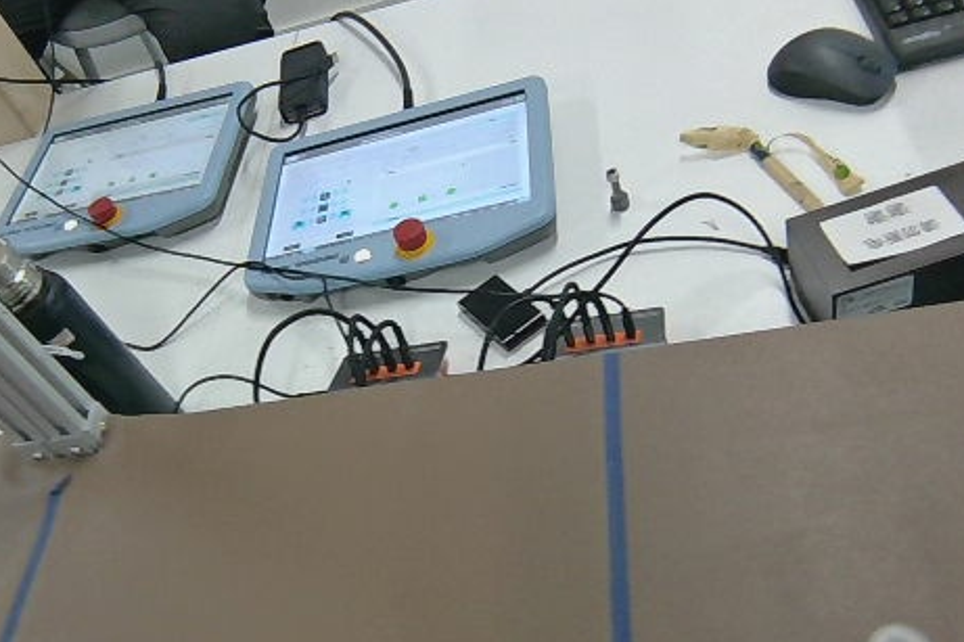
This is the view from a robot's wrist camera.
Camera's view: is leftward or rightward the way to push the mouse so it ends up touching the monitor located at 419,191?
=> leftward
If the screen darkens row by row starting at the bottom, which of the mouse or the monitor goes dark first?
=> the monitor
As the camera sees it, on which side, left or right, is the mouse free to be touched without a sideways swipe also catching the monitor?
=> right
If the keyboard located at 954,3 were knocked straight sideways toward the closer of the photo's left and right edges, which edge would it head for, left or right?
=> right
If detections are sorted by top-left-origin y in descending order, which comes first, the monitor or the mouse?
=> the monitor
